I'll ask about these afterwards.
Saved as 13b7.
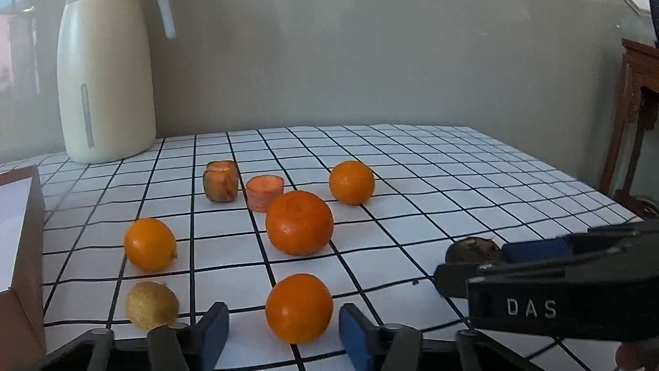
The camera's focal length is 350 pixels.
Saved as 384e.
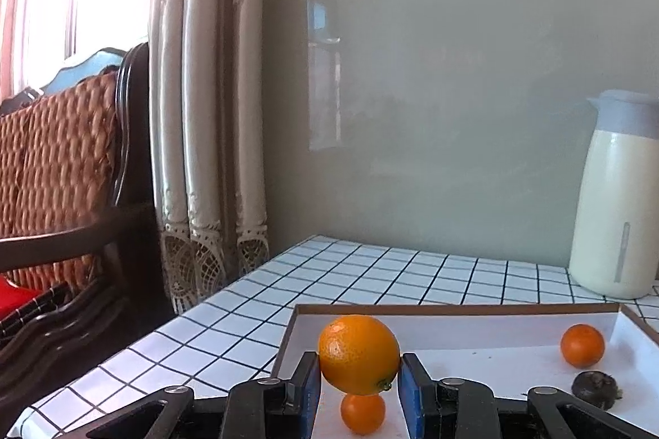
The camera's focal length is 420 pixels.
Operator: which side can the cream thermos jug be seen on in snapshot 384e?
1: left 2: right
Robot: 2
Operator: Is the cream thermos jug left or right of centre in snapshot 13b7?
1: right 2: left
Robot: 2
